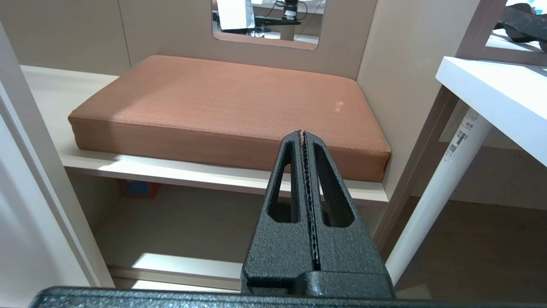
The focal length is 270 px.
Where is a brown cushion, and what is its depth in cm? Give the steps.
Pixel: (198, 110)
Opposite edges: (89, 98), (380, 131)
Apparent span = √((380 - 89)² + (131 - 98)²) = 293 px
Actual span ≈ 64.8 cm
Depth = focal length · actual span / apparent span = 270 · 64.8 / 293 = 59.7 cm
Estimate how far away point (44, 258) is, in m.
0.558
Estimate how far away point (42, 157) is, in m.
0.445
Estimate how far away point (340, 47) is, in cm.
85.3
